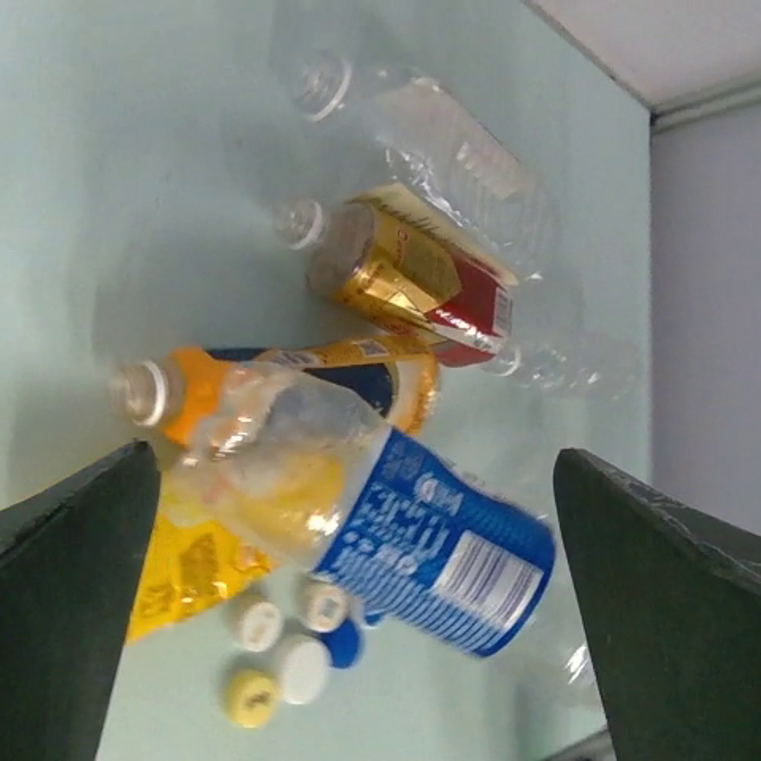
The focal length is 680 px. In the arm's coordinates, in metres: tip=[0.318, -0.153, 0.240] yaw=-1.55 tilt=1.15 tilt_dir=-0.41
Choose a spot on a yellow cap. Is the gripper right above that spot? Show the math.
Yellow cap: pixel (252, 688)
Going straight down, the gripper lands at: (22, 454)
Gap right in the picture ≈ 0.128 m
Gap up in the picture ≈ -0.136 m
Picture right, in the arm's axes = (cos(yaw), sin(yaw)) = (cos(-1.55), sin(-1.55)) = (0.021, -1.000)
Picture up, in the arm's axes = (-sin(yaw), cos(yaw)) = (1.000, 0.021)
Move = gap right * picture right + gap up * picture up = 0.128 * (0.021, -1.000) + (-0.136) * (1.000, 0.021) = (-0.133, -0.131) m
Goal = tip + move = (0.318, -0.153) + (-0.133, -0.131) = (0.185, -0.284) m
Length of the move = sqrt((-0.133)^2 + (-0.131)^2) = 0.187 m
Lined up (within 0.02 m)? 0.187 >= 0.02, so no
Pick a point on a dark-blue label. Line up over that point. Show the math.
Dark-blue label: pixel (439, 554)
Going straight down, the gripper lands at: (22, 454)
Gap right in the picture ≈ 0.087 m
Gap up in the picture ≈ -0.035 m
Picture right, in the arm's axes = (cos(yaw), sin(yaw)) = (cos(-1.55), sin(-1.55)) = (0.021, -1.000)
Picture up, in the arm's axes = (-sin(yaw), cos(yaw)) = (1.000, 0.021)
Move = gap right * picture right + gap up * picture up = 0.087 * (0.021, -1.000) + (-0.035) * (1.000, 0.021) = (-0.033, -0.088) m
Goal = tip + move = (0.318, -0.153) + (-0.033, -0.088) = (0.285, -0.241) m
Length of the move = sqrt((-0.033)^2 + (-0.088)^2) = 0.094 m
Lined up already (within 0.02 m)? 0.094 >= 0.02, so no
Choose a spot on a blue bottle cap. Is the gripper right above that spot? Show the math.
Blue bottle cap: pixel (341, 641)
Going straight down, the gripper lands at: (22, 454)
Gap right in the picture ≈ 0.198 m
Gap up in the picture ≈ -0.122 m
Picture right, in the arm's axes = (cos(yaw), sin(yaw)) = (cos(-1.55), sin(-1.55)) = (0.021, -1.000)
Picture up, in the arm's axes = (-sin(yaw), cos(yaw)) = (1.000, 0.021)
Move = gap right * picture right + gap up * picture up = 0.198 * (0.021, -1.000) + (-0.122) * (1.000, 0.021) = (-0.118, -0.201) m
Goal = tip + move = (0.318, -0.153) + (-0.118, -0.201) = (0.200, -0.354) m
Length of the move = sqrt((-0.118)^2 + (-0.201)^2) = 0.233 m
Lined up (within 0.02 m)? 0.233 >= 0.02, so no
